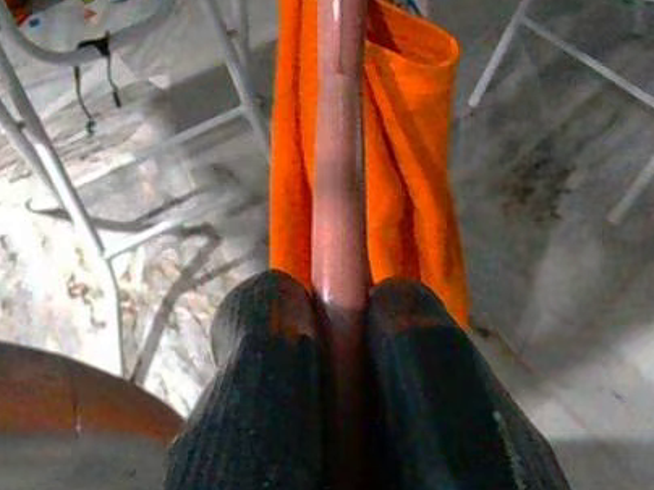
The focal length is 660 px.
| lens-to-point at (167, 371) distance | 992mm |
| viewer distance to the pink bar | 101mm |
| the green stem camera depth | no green stem in this image |
